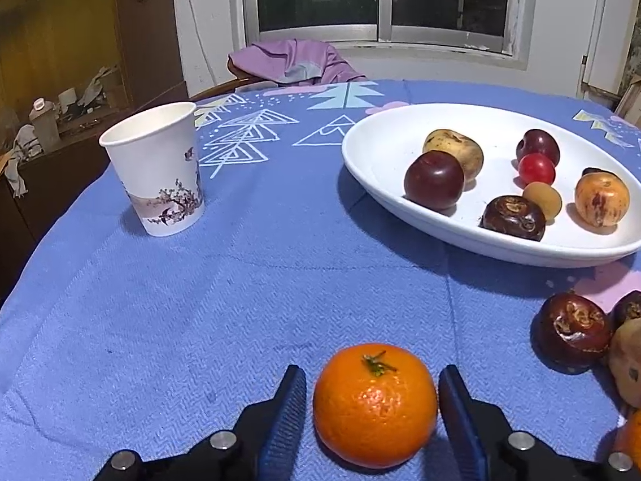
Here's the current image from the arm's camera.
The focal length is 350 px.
If you flipped this picture across its vertical axis, on which side of the mandarin @ [375, 406] would the paper cup be: left or right? Return JSON. Answer: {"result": "right"}
If this photo were mirrored by mistake, on which side of the mandarin @ [375, 406] would the paper cup appear, left or right? Return JSON. Answer: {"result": "right"}
